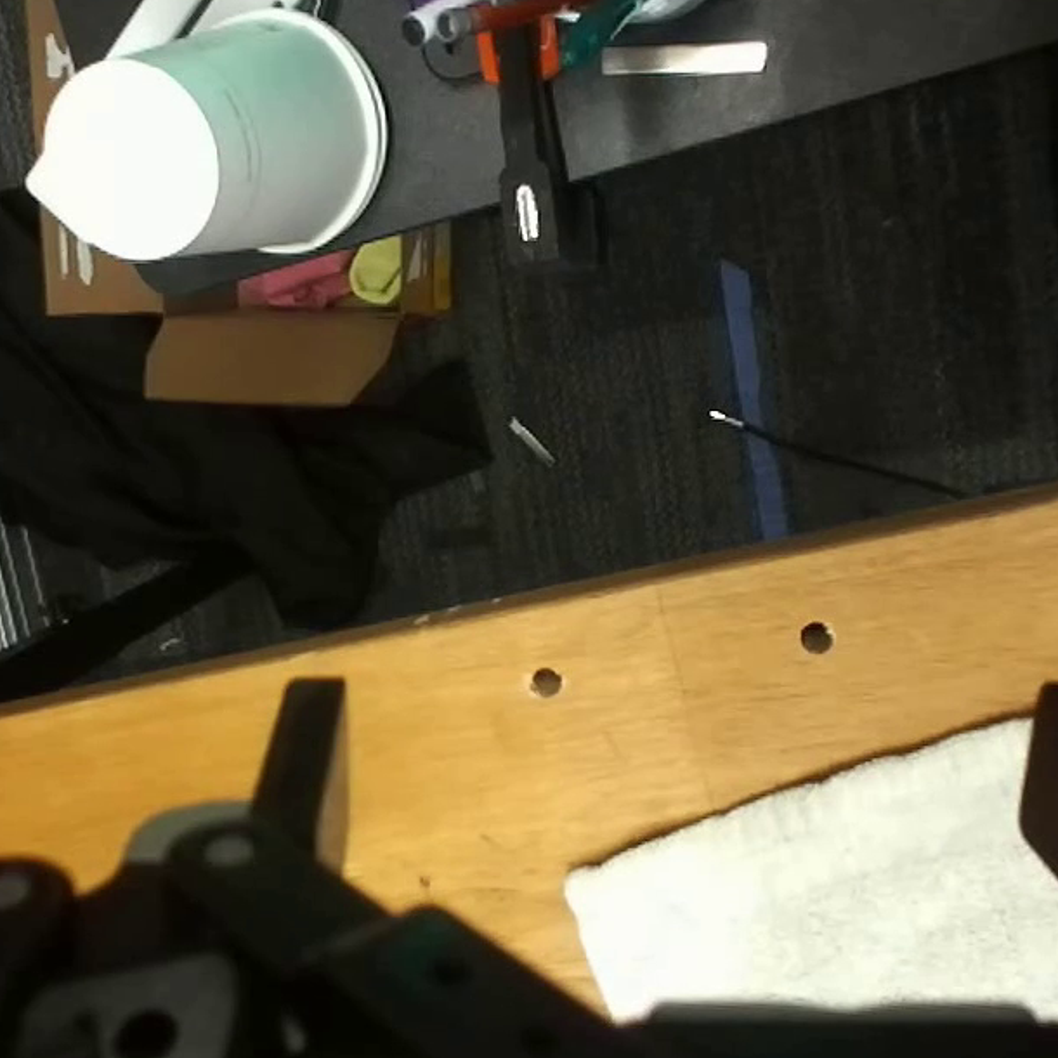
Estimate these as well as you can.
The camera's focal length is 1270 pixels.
(1) the white cup seen at (x=212, y=155) how wide
I need it in cm.
Solution: 7.1
(2) How far does the camera sit from the towel seen at (x=852, y=895) in cm?
Solution: 37.8
